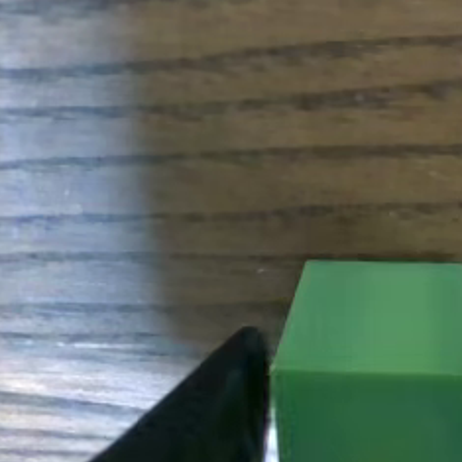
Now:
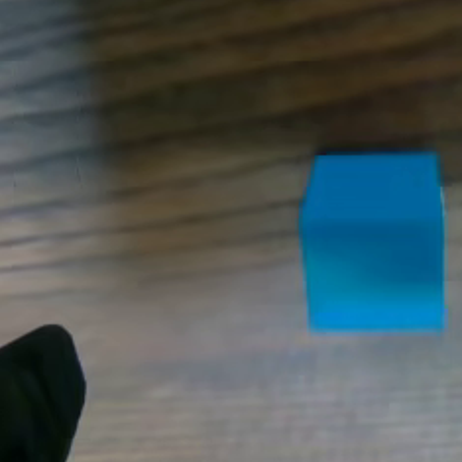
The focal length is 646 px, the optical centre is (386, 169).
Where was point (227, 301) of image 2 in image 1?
out of view
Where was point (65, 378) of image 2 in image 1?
on the gripper
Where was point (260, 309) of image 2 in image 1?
out of view
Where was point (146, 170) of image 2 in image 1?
out of view
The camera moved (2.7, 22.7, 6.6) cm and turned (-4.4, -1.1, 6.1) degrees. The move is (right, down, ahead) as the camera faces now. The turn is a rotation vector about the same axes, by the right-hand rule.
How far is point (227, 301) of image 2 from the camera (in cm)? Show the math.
Same point in image 1: out of view, so can't triangulate
Depth by eye ≈ 15.2 cm
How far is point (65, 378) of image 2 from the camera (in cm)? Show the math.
Same point in image 1: it moves with the camera, so can't triangulate
Depth by eye ≈ 9.6 cm
